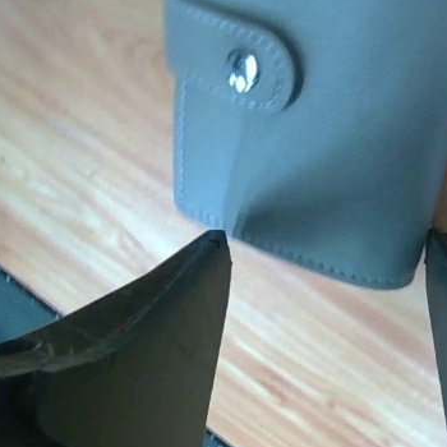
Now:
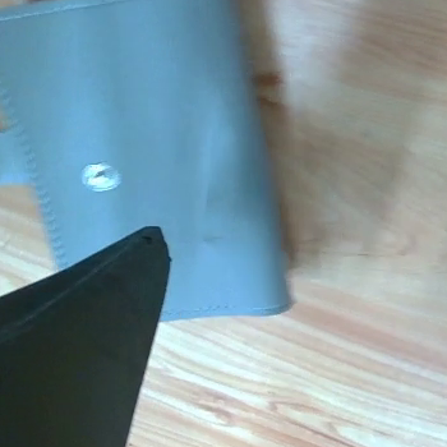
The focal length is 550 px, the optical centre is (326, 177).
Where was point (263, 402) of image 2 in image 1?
[321, 398]
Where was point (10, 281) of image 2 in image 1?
[92, 209]
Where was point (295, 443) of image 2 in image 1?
[345, 445]
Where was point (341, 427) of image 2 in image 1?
out of view
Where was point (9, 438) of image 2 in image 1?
on the gripper
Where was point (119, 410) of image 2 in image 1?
on the gripper
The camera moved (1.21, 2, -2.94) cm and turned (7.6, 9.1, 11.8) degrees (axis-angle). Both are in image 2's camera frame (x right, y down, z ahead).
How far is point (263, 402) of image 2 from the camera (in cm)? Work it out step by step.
Same point in image 1: (321, 398)
Lens distortion: small
With the camera's turn undone = (321, 398) rotated by (-7.6, -9.1, -11.8) degrees = (287, 495)
Disparity in y = 495 − 402 = 93 px
Pixels from centre = 495 − 177 = 318 px
Depth = (focal length × move down − pixels from centre × move ahead) / disparity = (550 × 2 − 318 × (-2.94)) / 93 = (1100 − (-934.92)) / 93 = 2034.92 / 93 = 21.9 cm
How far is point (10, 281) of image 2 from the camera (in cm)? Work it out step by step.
Same point in image 1: (92, 209)
Lens distortion: small
With the camera's turn undone = (92, 209) rotated by (-7.6, -9.1, -11.8) degrees = (-5, 351)
Disparity in y = 351 − 281 = 70 px
Pixels from centre = 351 − 177 = 174 px
Depth = (focal length × move down − pixels from centre × move ahead) / disparity = (550 × 2 − 174 × (-2.94)) / 70 = (1100 − (-511.56)) / 70 = 1611.56 / 70 = 23.0 cm
